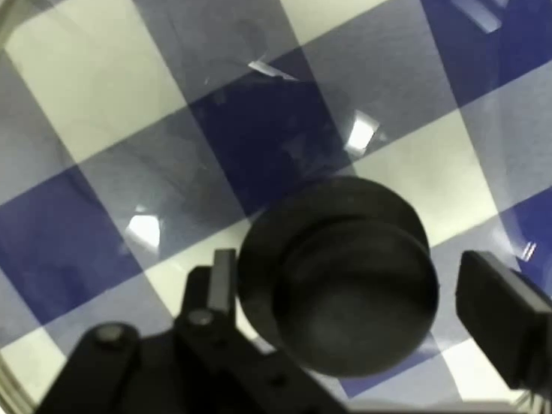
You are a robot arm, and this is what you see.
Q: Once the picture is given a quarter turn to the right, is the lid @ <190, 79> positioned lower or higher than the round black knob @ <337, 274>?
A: higher
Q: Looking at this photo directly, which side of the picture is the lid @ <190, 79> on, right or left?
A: left
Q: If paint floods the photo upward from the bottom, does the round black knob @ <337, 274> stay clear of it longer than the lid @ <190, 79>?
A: no
